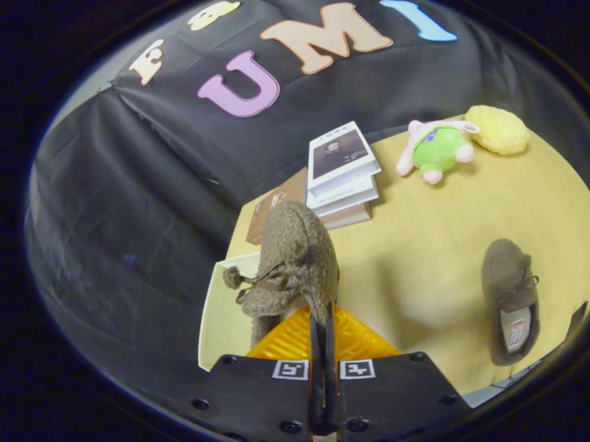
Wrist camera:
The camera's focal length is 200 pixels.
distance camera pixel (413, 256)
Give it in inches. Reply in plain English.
The distance from the camera to pixel (413, 256) is 12.4 in.

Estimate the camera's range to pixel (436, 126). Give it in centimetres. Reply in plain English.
In this image, the depth of pixel (436, 126) is roughly 30.1 cm.

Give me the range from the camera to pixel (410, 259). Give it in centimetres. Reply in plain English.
Pixel (410, 259) has a depth from the camera of 31.5 cm.

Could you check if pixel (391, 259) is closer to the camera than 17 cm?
no

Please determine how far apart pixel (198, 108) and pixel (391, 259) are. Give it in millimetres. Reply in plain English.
The actual distance between pixel (198, 108) and pixel (391, 259) is close to 997 mm.

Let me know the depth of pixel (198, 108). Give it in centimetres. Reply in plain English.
The distance between the lens and pixel (198, 108) is 70.4 cm.

